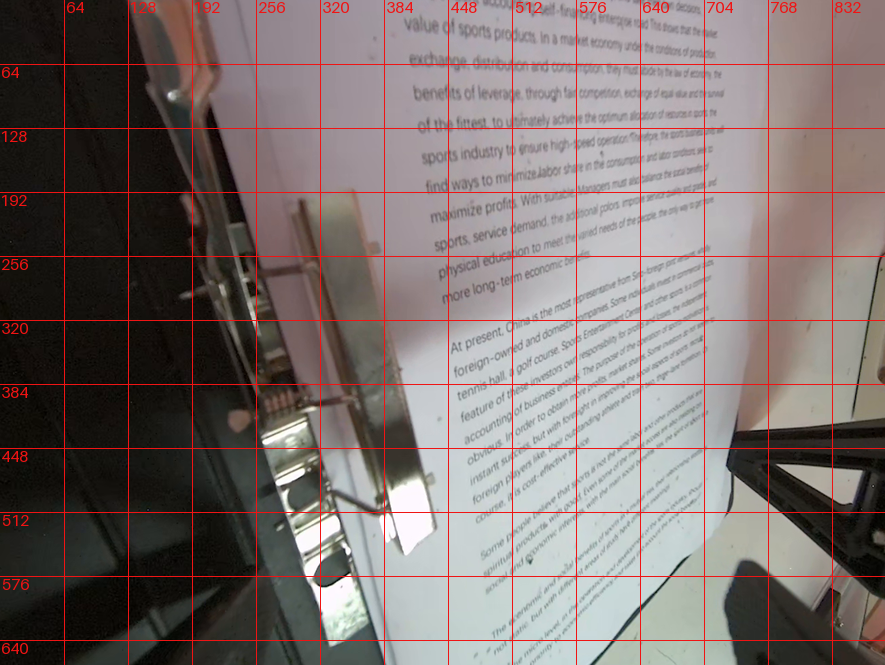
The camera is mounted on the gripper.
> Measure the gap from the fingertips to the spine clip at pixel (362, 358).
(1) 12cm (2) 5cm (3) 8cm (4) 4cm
2
